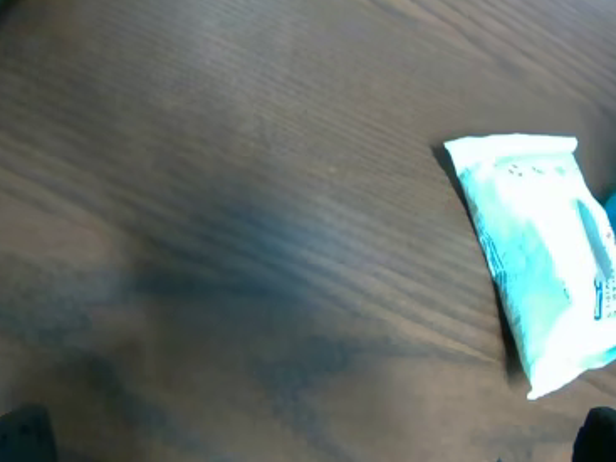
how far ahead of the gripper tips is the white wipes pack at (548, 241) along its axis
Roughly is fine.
Looks like 0.14 m.
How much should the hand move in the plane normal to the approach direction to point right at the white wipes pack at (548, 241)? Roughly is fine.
Aligning the claw with the white wipes pack at (548, 241) in the gripper's frame takes 0.10 m to the right and 0.03 m down.
